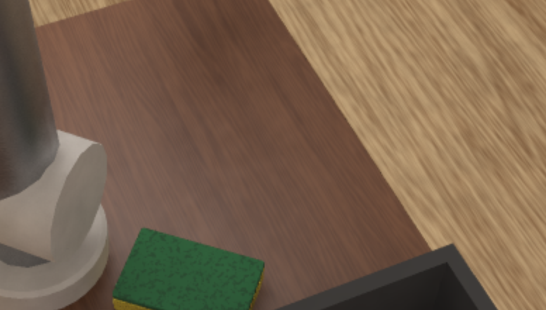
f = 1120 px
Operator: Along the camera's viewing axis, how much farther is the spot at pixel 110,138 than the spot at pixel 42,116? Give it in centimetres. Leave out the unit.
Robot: 25.6
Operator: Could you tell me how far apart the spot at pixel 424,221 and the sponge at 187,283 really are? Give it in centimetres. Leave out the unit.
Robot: 100.0
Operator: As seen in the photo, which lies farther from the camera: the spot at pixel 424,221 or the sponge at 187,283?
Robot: spot at pixel 424,221
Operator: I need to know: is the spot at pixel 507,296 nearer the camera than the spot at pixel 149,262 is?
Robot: no
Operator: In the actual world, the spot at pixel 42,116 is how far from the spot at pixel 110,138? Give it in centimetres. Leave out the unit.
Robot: 25.7
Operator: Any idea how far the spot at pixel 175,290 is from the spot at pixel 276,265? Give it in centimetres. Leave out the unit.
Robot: 9.9
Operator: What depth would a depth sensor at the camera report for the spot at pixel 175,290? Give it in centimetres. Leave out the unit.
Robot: 92.8
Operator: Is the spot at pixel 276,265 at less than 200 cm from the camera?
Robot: yes
